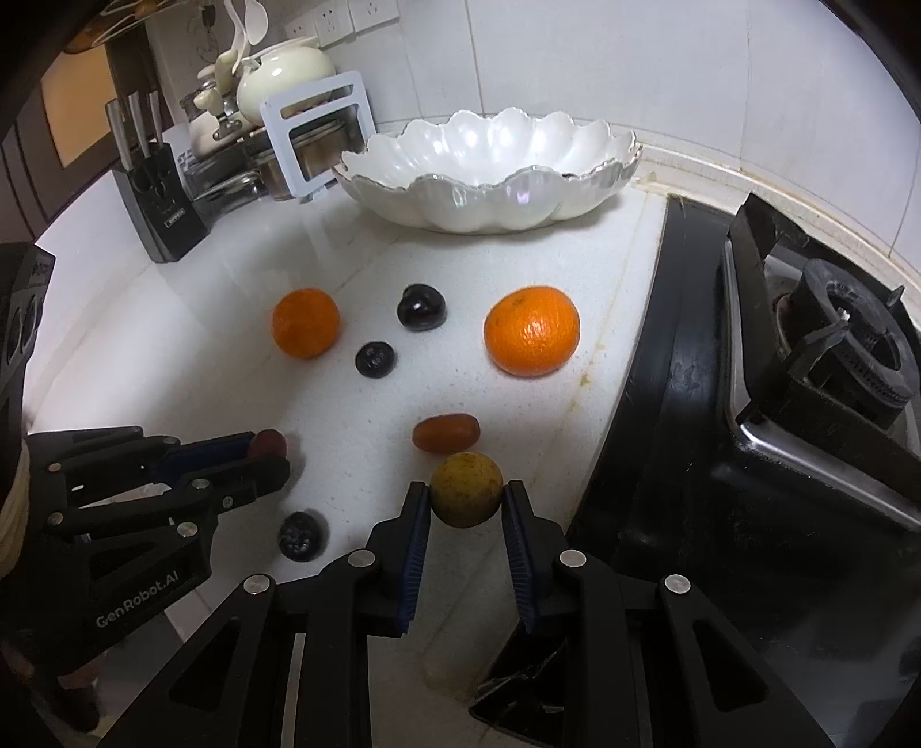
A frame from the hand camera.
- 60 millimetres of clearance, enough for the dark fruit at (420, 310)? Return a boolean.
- True
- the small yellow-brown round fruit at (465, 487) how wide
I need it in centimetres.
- 2.4 centimetres
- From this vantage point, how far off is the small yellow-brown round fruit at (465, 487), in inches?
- 4.4 inches
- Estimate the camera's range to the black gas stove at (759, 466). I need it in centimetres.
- 12.2 centimetres
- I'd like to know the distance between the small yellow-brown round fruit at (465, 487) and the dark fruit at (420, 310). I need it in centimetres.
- 11.3 centimetres
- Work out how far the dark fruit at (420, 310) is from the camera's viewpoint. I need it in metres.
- 0.191 metres
